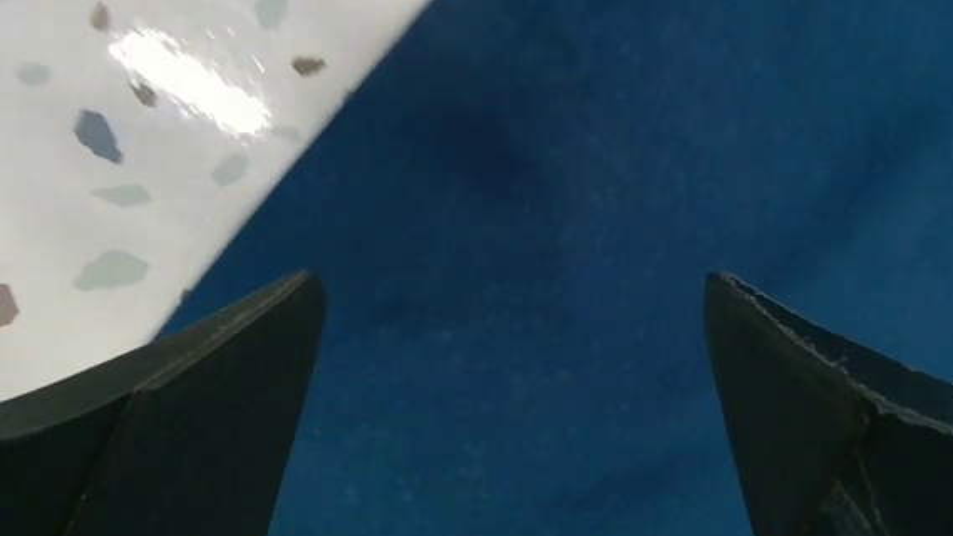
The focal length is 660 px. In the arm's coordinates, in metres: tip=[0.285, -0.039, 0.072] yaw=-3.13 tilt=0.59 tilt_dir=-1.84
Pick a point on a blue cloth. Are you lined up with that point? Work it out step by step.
Blue cloth: at (764, 46)
Spot straight below the gripper: (482, 205)
Offset right in the image ≈ 0.091 m
Offset up in the image ≈ 0.049 m
Image right, in the arm's axes = (cos(yaw), sin(yaw)) = (cos(-3.13), sin(-3.13)) = (-1.000, -0.012)
Image up, in the arm's axes = (-sin(yaw), cos(yaw)) = (0.012, -1.000)
Move = offset right × image right + offset up × image up = 0.091 × (-1.000, -0.012) + 0.049 × (0.012, -1.000) = (-0.090, -0.050) m
New position = tip + move = (0.285, -0.039) + (-0.090, -0.050) = (0.195, -0.089) m
Length of the move = √((-0.090)² + (-0.050)²) = 0.103 m
Lined up (within 0.02 m)? 0.103 ≥ 0.02, so no
